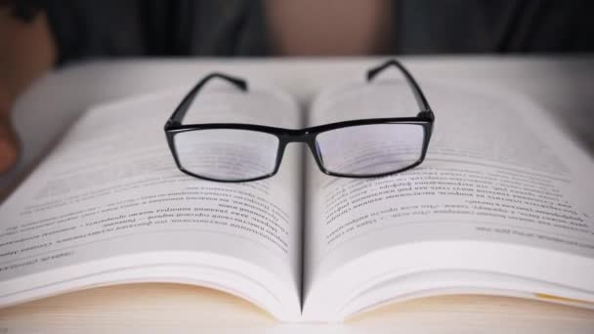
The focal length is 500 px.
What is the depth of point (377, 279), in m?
0.21
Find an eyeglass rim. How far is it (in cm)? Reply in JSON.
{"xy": [301, 133], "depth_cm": 25.9}
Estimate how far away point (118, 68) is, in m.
0.39
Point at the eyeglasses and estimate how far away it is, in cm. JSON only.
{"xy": [321, 142], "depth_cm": 26.9}
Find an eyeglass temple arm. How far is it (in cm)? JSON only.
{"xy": [195, 91], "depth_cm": 30.0}
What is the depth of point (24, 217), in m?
0.24
